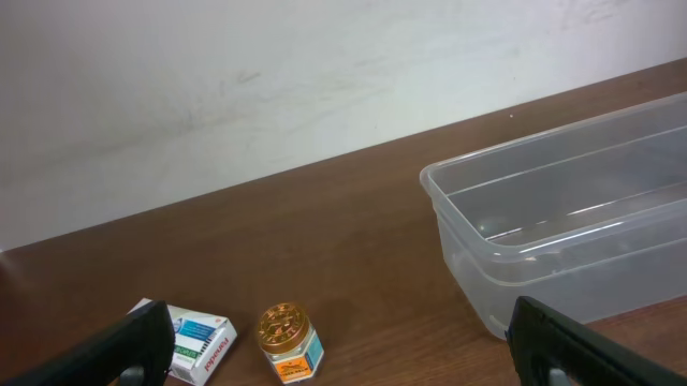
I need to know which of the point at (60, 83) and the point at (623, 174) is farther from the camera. The point at (60, 83)
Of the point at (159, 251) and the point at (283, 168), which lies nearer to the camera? The point at (159, 251)
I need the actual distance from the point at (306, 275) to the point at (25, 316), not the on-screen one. About 37.0 cm
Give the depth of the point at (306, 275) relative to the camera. About 38.2 cm
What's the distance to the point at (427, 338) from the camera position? About 28.4 cm
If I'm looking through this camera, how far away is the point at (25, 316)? About 43.4 cm
